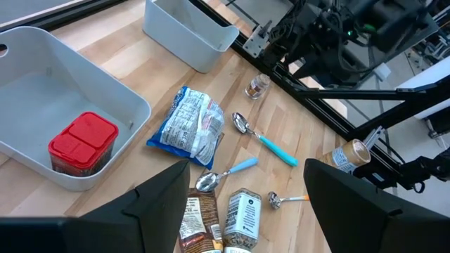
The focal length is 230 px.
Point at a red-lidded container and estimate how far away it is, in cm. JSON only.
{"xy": [80, 147], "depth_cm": 24.8}
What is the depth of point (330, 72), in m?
0.432
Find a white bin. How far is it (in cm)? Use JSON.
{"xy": [55, 87], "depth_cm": 34.5}
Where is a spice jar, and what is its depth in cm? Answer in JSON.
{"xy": [241, 231], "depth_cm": 34.1}
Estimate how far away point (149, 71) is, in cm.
46.1
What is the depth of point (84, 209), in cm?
29.4
